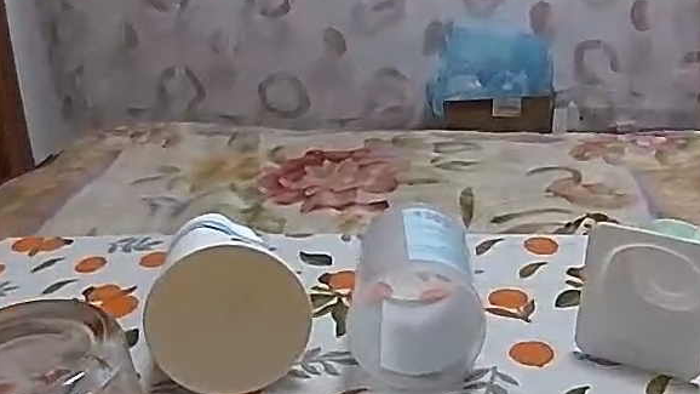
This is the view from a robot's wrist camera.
Prompt: Looking from the camera, should the label 'the frosted plastic cup at [418, 323] is on the right of the paper cup at [229, 318]' be rejected?
Response: No.

Prompt: Suppose the camera were aimed squarely at the frosted plastic cup at [418, 323]. Which way, right or left, should it pan to center the paper cup at [229, 318]?
Response: Left.

